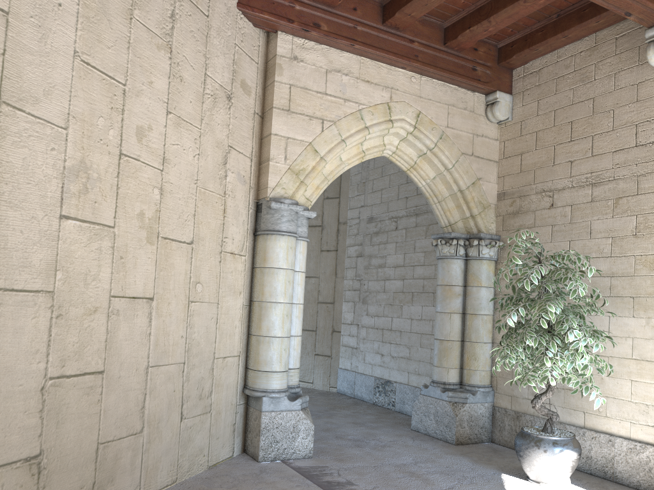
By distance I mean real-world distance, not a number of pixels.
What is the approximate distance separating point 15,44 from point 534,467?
3.52 m

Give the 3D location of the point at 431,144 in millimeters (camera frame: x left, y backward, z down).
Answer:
(-840, -4550, -1021)

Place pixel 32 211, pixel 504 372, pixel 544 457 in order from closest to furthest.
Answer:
pixel 32 211, pixel 544 457, pixel 504 372

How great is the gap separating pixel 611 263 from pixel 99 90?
3.35 metres

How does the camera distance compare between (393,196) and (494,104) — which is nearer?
(494,104)

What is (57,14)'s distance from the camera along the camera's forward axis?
2.29 metres

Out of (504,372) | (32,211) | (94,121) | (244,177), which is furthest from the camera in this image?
(504,372)

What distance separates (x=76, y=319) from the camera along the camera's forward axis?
245 centimetres

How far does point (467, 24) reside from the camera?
424 cm

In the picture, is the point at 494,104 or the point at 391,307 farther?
the point at 391,307

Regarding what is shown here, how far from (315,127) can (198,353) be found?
70.9 inches

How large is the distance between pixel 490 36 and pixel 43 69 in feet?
11.9

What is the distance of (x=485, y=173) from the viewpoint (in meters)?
4.83

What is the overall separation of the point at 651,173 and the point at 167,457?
11.4ft

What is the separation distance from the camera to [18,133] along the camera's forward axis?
2.14 meters

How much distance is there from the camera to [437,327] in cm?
483

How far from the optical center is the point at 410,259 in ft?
19.3

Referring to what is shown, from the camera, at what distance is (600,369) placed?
334 cm

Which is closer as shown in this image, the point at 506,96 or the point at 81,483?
the point at 81,483

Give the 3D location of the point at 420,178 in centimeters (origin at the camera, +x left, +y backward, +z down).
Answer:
(-78, -474, -77)

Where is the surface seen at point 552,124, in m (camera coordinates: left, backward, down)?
(-1.76, -4.43, -1.16)

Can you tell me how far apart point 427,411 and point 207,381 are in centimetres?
217

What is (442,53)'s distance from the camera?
4.47 metres
